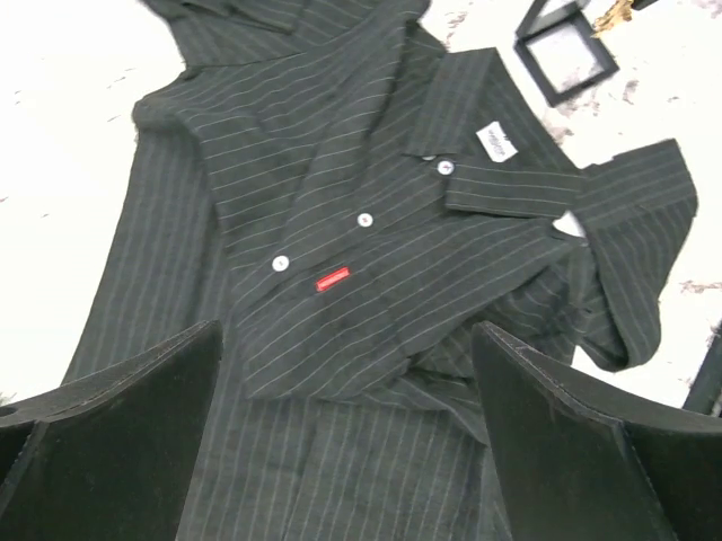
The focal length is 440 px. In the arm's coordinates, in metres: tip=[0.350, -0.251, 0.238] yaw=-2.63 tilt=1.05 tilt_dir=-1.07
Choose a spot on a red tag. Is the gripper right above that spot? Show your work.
Red tag: at (329, 281)
Going straight down, the gripper lands at: (352, 344)
Error right in the picture ~ -0.016 m
Error up in the picture ~ 0.045 m
Picture right, in the arm's axes = (cos(yaw), sin(yaw)) = (cos(-2.63), sin(-2.63)) = (-0.872, -0.490)
Picture up, in the arm's axes = (-sin(yaw), cos(yaw)) = (0.490, -0.872)
Move = error right * picture right + error up * picture up = -0.016 * (-0.872, -0.490) + 0.045 * (0.490, -0.872) = (0.036, -0.031) m
Goal = tip + move = (0.350, -0.251) + (0.036, -0.031) = (0.386, -0.282) m
Length of the move = sqrt(0.036**2 + (-0.031)**2) = 0.048 m
Lined up (within 0.02 m)? 0.048 >= 0.02, so no
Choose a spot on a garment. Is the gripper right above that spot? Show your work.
Garment: at (311, 151)
Going straight down, the gripper lands at: (352, 344)
Error right in the picture ~ -0.035 m
Error up in the picture ~ 0.162 m
Picture right, in the arm's axes = (cos(yaw), sin(yaw)) = (cos(-2.63), sin(-2.63)) = (-0.872, -0.490)
Picture up, in the arm's axes = (-sin(yaw), cos(yaw)) = (0.490, -0.872)
Move = error right * picture right + error up * picture up = -0.035 * (-0.872, -0.490) + 0.162 * (0.490, -0.872) = (0.110, -0.124) m
Goal = tip + move = (0.350, -0.251) + (0.110, -0.124) = (0.460, -0.375) m
Length of the move = sqrt(0.110**2 + (-0.124)**2) = 0.166 m
Lined up (within 0.02 m)? 0.166 >= 0.02, so no
